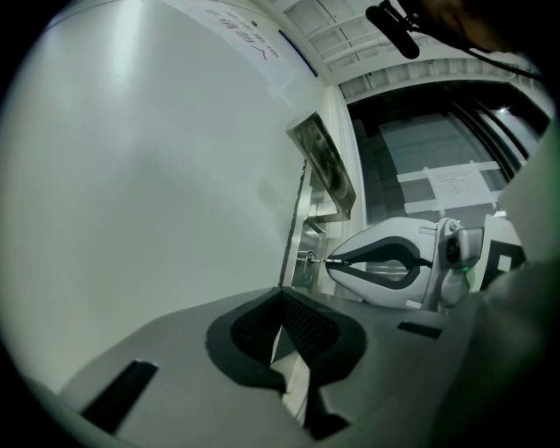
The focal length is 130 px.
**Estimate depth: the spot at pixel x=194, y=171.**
The camera is 81 millimetres from the spot at pixel x=194, y=171.

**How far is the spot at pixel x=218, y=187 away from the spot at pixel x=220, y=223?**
Roughly 28 millimetres.

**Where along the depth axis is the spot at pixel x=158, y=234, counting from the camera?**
The spot at pixel x=158, y=234 sits about 62 millimetres away.

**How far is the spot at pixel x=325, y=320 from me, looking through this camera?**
62 millimetres, roughly.

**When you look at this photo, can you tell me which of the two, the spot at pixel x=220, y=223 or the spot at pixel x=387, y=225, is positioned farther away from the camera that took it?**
Looks like the spot at pixel x=387, y=225.

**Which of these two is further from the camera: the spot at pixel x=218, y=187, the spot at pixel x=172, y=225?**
I'd go with the spot at pixel x=218, y=187.

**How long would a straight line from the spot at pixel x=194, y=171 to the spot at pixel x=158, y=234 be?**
About 49 millimetres apart.

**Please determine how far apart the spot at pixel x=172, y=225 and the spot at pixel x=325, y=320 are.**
roughly 107 millimetres

